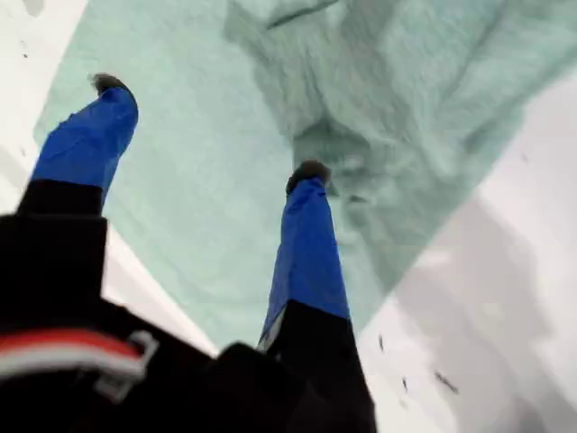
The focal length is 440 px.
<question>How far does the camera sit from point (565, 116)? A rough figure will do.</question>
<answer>I'd estimate 0.18 metres.</answer>
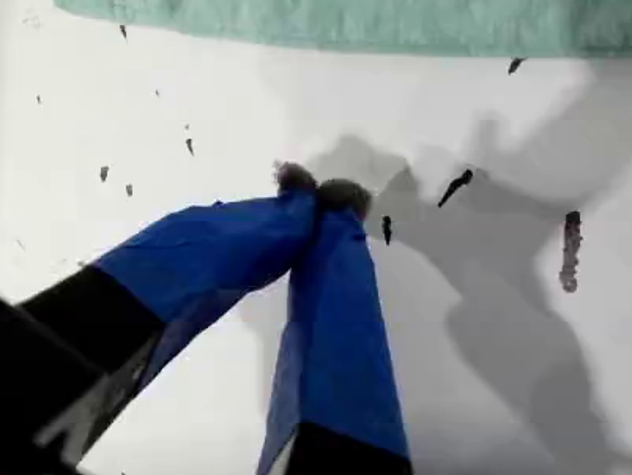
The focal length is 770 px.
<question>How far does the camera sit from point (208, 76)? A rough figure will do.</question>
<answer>I'd estimate 0.20 metres.</answer>
